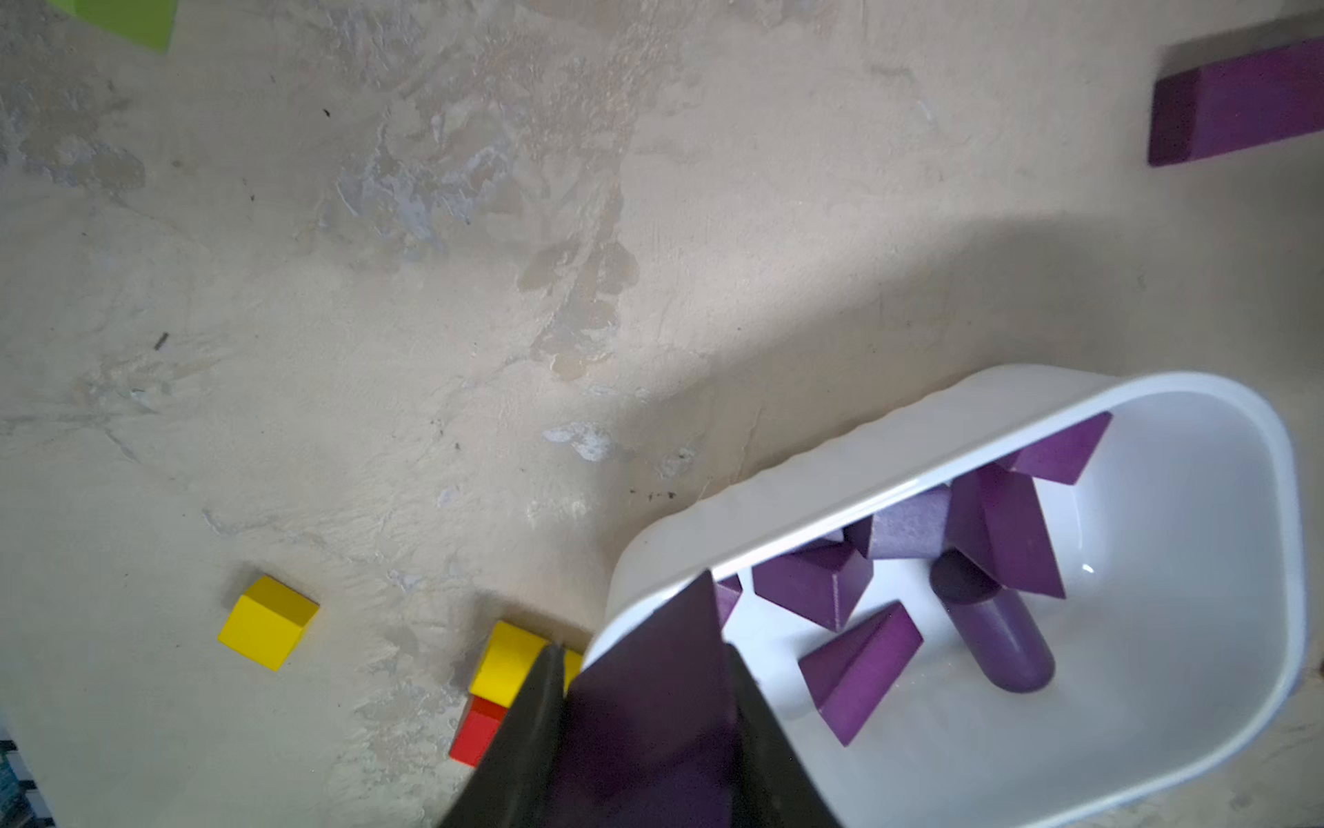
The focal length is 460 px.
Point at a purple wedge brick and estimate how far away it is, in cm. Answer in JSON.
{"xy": [852, 668], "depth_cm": 22.0}
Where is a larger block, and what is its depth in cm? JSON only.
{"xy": [995, 521], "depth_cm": 19.0}
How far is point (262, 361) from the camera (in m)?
0.195
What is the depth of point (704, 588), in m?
0.084
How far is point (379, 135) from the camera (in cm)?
17.3
